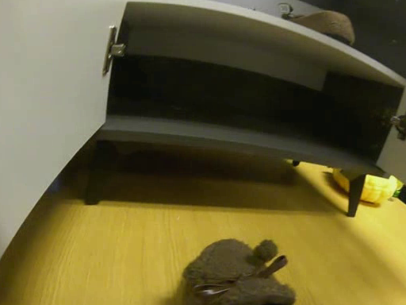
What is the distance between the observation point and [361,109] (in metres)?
0.47

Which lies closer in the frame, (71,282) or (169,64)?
(71,282)

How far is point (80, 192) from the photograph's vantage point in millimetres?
370

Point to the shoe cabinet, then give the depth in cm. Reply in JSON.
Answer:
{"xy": [245, 46], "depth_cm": 55.0}

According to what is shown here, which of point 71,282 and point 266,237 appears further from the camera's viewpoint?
point 266,237

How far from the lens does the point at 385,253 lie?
33.5 centimetres

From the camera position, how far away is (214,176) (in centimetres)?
49.7

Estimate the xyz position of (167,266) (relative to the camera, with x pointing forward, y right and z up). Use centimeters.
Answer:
(25.4, -4.0, -14.2)

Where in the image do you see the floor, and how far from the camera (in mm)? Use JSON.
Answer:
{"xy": [147, 280], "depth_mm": 230}

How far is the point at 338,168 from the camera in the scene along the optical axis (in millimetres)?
365

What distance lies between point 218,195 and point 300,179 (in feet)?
0.82

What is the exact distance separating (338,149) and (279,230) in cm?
21.7

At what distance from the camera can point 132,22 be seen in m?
0.41

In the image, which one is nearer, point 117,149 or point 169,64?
point 117,149

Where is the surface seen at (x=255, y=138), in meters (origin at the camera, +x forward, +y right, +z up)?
(0.361, 0.075, 0.024)

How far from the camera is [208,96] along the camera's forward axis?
1.942 feet

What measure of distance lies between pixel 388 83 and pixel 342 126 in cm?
17.7

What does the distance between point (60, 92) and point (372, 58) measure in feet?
1.36

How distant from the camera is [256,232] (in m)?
0.34
